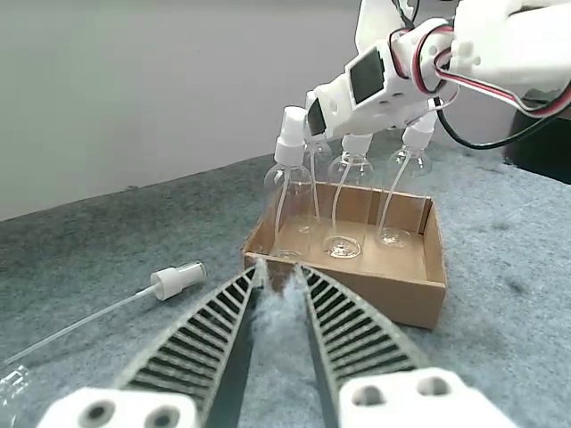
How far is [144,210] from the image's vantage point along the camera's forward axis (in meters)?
0.448

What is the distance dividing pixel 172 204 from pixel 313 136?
0.211 metres

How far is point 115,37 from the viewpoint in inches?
16.43

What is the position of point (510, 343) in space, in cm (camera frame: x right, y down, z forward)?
(16.4, 9.4, 29.6)

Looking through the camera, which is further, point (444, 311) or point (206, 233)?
point (206, 233)

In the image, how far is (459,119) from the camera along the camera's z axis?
0.870m

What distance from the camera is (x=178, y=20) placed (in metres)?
0.450

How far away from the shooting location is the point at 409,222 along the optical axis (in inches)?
16.69

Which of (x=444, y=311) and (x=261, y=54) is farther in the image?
(x=261, y=54)

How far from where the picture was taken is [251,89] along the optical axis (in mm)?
545

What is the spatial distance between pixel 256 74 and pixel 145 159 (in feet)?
0.606

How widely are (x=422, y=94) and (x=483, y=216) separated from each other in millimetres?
295

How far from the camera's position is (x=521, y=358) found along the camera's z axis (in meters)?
0.285

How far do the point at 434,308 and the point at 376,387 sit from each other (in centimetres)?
23.8

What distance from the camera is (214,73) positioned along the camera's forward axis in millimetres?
503

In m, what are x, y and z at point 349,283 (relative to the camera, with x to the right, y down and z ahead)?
(0.047, 0.051, 0.302)

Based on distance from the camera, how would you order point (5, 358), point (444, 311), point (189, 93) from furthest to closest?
point (189, 93) → point (444, 311) → point (5, 358)

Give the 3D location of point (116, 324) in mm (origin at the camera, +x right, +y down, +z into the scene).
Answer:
(-127, 81, 301)

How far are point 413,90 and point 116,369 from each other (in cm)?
25.3

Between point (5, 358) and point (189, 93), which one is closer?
point (5, 358)

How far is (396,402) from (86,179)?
46.3 centimetres

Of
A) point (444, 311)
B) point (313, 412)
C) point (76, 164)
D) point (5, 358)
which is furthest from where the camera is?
point (76, 164)

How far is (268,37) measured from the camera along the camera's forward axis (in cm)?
52.8
